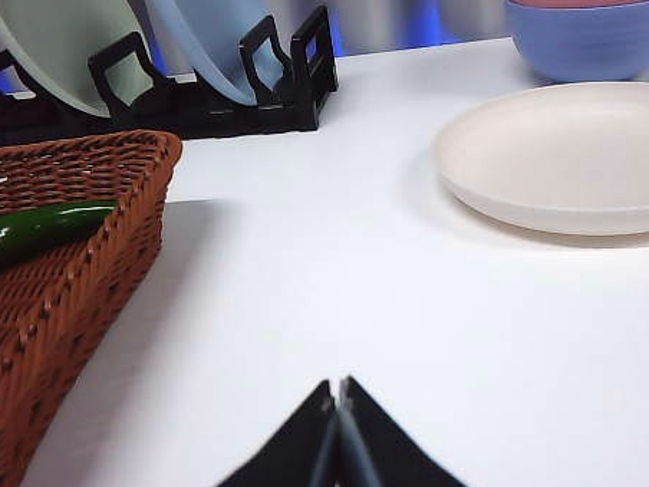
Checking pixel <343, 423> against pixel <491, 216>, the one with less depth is pixel <343, 423>.
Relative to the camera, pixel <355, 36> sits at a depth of 764 mm.
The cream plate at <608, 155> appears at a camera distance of 433 mm.
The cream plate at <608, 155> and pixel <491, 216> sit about 116 mm from each other.
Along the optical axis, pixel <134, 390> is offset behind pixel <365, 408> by 199 mm.
